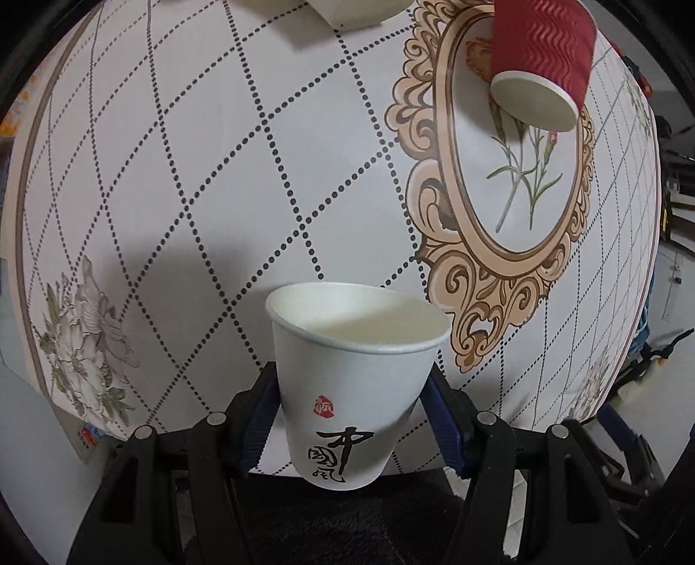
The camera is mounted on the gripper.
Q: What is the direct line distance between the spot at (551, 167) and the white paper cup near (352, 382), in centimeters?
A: 22.6 centimeters
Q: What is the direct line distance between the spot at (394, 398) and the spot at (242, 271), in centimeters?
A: 10.8 centimeters
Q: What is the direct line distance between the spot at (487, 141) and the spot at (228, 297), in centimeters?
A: 19.6 centimeters
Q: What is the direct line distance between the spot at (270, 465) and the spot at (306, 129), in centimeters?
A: 25.3 centimeters
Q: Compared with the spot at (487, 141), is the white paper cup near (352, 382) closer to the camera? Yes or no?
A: Yes
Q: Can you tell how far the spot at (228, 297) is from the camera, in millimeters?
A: 146 millimeters
